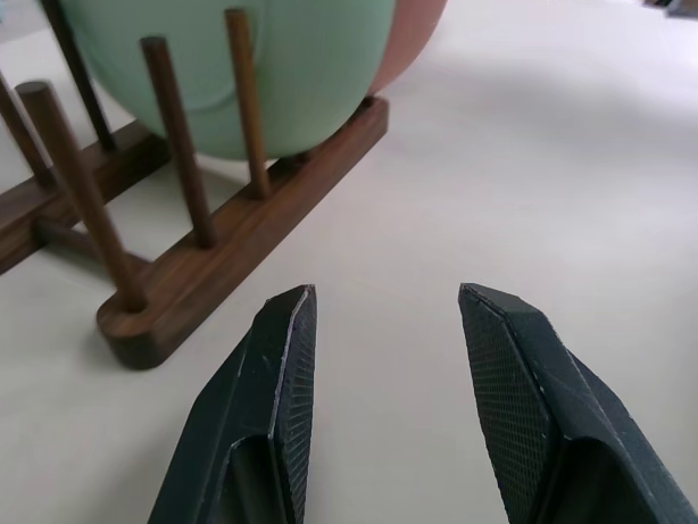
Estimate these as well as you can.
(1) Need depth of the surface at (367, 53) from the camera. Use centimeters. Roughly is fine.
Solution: 17 cm
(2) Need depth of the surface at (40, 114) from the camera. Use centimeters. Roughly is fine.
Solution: 11 cm
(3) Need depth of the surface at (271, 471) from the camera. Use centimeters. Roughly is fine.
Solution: 6 cm
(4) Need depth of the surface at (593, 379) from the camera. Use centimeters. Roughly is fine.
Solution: 7 cm
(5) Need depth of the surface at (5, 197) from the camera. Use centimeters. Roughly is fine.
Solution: 20 cm
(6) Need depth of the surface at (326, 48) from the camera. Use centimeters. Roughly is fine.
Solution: 16 cm
